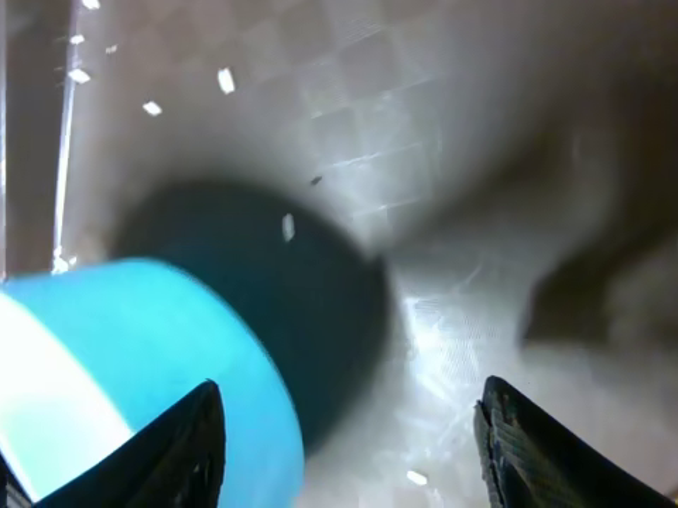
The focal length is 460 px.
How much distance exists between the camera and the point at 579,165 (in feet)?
0.290

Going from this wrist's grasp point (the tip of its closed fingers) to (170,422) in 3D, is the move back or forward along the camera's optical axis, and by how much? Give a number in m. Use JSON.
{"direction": "back", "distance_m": 0.020}

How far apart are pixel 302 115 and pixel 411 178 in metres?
0.031

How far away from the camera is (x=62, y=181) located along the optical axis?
0.545 feet

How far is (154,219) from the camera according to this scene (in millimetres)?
149

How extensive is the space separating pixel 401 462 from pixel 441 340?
0.045 metres

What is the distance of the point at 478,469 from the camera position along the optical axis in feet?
0.409

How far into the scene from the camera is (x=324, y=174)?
115 millimetres

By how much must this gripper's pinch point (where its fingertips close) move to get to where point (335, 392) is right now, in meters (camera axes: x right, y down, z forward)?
(-0.002, 0.008, 0.044)

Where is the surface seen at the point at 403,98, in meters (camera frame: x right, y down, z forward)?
(0.014, -0.034, 0.100)

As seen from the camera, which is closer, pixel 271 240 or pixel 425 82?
pixel 425 82

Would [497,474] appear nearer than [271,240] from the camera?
Yes

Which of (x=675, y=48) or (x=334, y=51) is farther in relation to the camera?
(x=334, y=51)

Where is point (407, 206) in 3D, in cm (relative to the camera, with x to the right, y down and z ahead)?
(1.6, -1.1, 10.8)

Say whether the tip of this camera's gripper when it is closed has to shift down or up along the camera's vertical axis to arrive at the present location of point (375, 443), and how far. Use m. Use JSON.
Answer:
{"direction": "down", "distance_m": 0.023}

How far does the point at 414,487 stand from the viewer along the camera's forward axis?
0.451ft

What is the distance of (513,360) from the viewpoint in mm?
109

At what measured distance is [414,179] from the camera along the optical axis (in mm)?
105

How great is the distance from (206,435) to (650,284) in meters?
0.090

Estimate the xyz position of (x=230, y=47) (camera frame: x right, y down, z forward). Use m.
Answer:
(-0.027, -0.052, 0.115)

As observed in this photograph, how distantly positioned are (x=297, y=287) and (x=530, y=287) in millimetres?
62

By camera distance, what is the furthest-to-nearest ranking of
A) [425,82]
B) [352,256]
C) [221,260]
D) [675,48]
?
[221,260]
[352,256]
[425,82]
[675,48]

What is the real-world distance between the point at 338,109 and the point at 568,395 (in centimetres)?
8.6

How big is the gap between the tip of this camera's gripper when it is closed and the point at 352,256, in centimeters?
4.2

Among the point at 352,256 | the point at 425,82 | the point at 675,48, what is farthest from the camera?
the point at 352,256

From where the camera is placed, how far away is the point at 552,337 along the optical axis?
10.2cm
